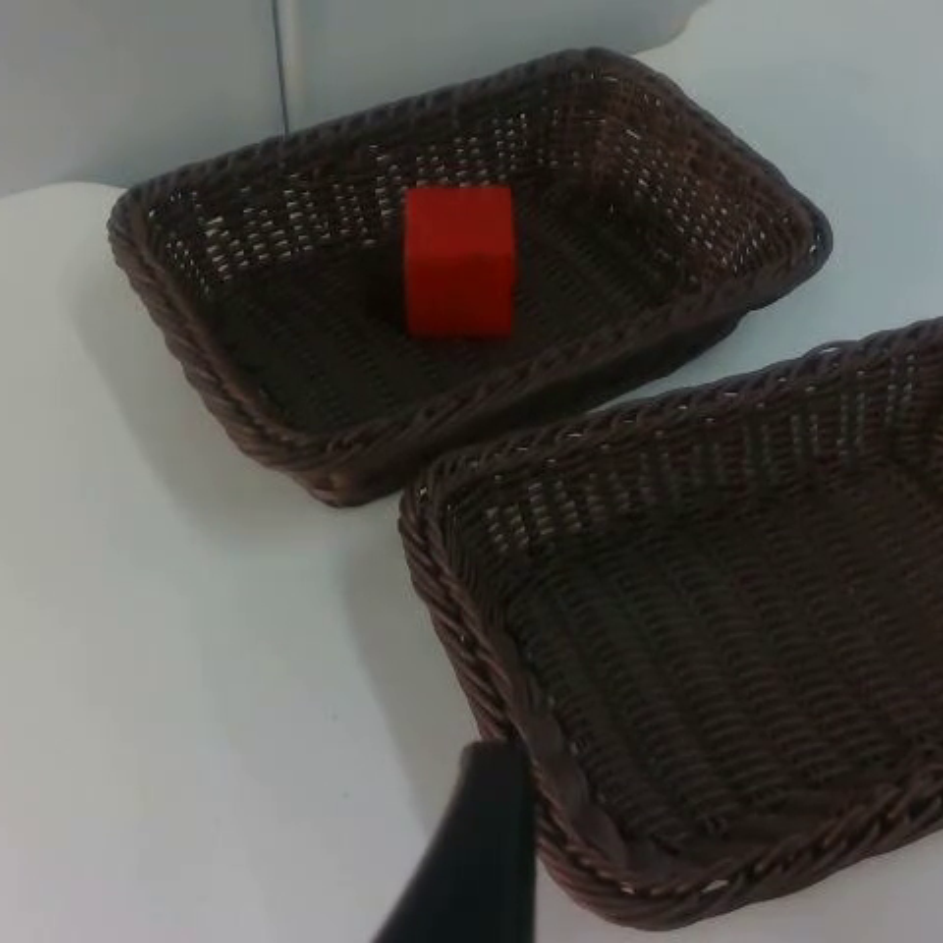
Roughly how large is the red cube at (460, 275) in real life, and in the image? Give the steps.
Actual size ~ 6.8 cm
Edges: (460, 187), (460, 336)
Size in pixels = 336 - 187 = 149 px
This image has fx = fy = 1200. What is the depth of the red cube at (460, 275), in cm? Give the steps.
Depth = focal length * actual size / size in pixels = 1200 * 6.8 / 149 = 54.8 cm
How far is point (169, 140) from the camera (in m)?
0.671
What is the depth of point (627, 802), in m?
0.432
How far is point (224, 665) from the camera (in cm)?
47.7
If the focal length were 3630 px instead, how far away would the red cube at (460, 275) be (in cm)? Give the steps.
Depth = focal length * actual size / size in pixels = 3630 * 6.8 / 149 = 165.7 cm
